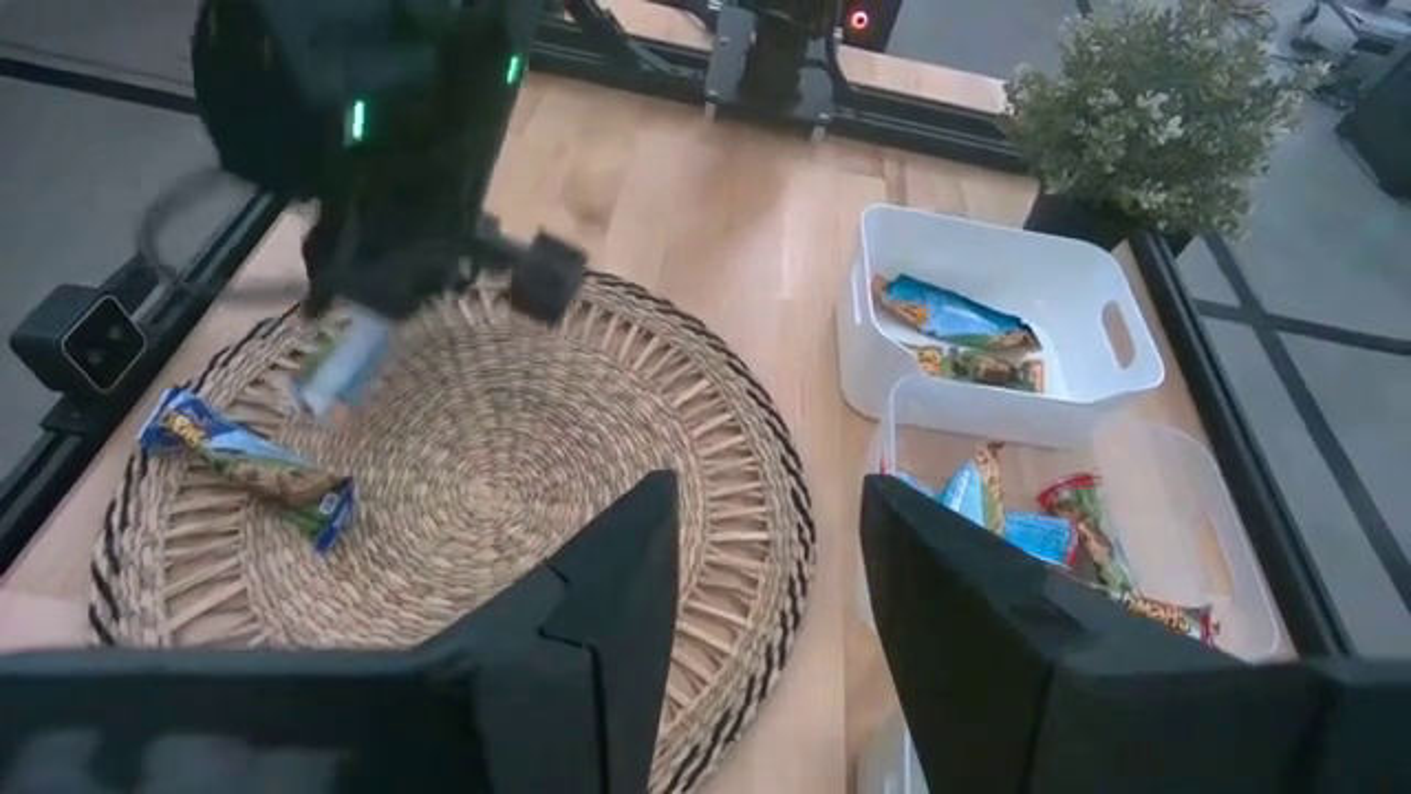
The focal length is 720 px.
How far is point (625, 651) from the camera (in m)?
0.067
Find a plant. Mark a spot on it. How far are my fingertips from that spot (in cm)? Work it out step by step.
Where the fingertips would meet: at (771, 514), depth ≈ 10.9 cm
Plant: at (1149, 129), depth ≈ 47.5 cm
Ahead = object depth - fingertip depth = 47.5 - 10.9 = 36.6 cm
Right of the fingertips ≈ 29.1 cm
Down from the fingertips ≈ -19.6 cm
Distance = sqrt(ahead^2 + right^2 + down^2) = sqrt(36.6^2 + 29.1^2 + (-19.6)^2) = 50.7 cm
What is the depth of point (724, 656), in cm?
37.3
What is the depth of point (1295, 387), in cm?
198.0
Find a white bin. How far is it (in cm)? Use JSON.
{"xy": [1050, 279], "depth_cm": 53.8}
